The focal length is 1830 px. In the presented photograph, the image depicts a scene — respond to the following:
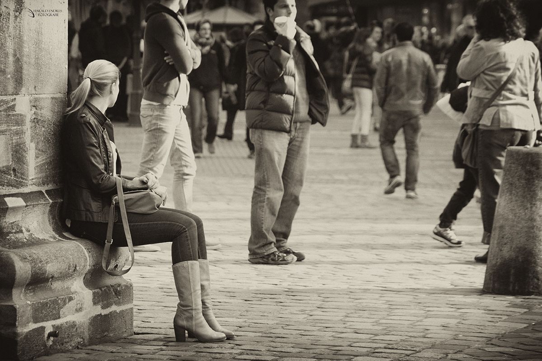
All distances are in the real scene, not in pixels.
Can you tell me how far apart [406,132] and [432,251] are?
699cm

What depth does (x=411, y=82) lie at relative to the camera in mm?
22094

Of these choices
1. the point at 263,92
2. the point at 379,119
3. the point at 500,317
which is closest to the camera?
the point at 500,317

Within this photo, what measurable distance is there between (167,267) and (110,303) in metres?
3.84

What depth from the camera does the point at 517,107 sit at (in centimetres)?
1413

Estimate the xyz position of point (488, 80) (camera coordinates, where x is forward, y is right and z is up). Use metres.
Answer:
(14.27, 1.69, 0.78)

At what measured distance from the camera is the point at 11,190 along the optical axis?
28.8ft

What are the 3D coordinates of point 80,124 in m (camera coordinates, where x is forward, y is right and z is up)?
(9.04, -0.94, 0.28)

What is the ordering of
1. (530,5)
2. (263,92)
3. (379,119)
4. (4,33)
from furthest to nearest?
(379,119), (530,5), (263,92), (4,33)

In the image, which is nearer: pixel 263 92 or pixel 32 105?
pixel 32 105

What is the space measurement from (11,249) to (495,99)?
6.40 m

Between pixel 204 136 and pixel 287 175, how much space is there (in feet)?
65.3

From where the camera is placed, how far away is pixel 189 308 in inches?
364

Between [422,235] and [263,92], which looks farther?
[422,235]

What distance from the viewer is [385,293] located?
11836 mm

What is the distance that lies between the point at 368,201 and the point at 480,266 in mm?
6741

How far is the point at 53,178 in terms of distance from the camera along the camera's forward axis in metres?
9.22

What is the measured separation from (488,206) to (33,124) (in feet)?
20.5

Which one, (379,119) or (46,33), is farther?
(379,119)

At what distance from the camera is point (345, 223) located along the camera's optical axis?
1772cm

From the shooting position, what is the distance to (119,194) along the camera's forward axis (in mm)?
9031

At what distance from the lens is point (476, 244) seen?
621 inches

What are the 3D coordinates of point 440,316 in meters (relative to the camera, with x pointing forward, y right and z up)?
(10.61, 0.98, -0.79)
